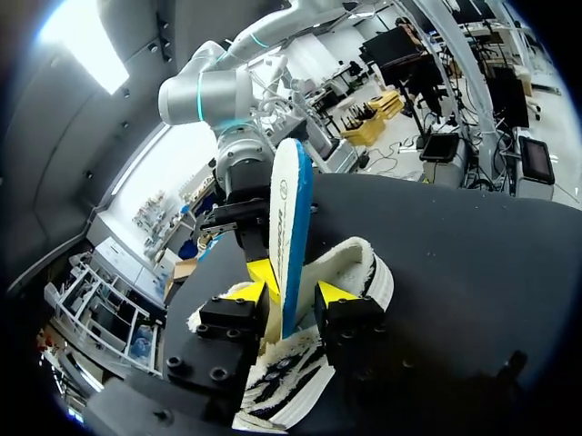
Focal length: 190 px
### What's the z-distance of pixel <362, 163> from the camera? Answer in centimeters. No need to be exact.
About 180 centimeters from the camera.

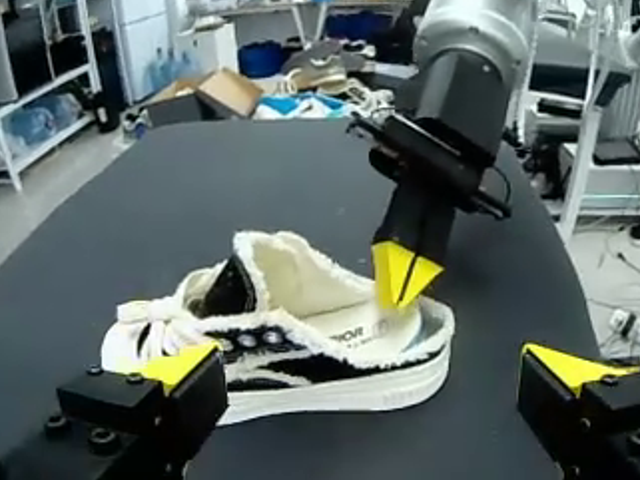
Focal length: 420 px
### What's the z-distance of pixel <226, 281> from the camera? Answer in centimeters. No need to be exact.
About 24 centimeters from the camera.

